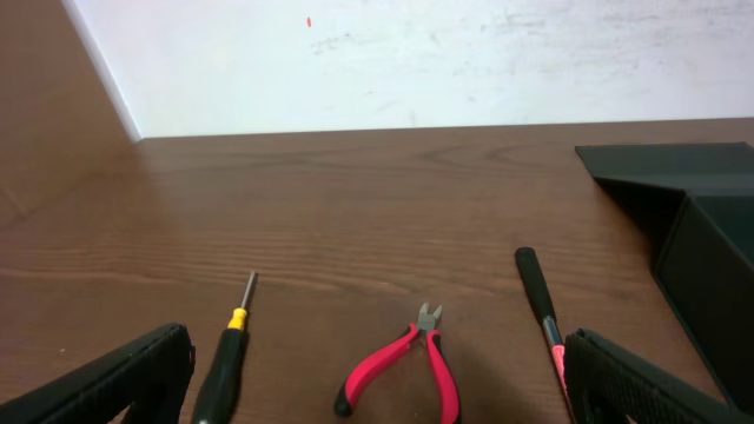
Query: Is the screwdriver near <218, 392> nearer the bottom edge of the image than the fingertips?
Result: Yes.
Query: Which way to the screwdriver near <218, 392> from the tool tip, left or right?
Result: The screwdriver near <218, 392>? left.
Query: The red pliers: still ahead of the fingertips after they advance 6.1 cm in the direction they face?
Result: Yes
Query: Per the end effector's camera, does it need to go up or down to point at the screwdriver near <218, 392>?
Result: Direction: down.
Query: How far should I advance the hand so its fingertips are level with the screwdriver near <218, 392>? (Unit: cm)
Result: Roughly 10.5 cm ahead of the tips.
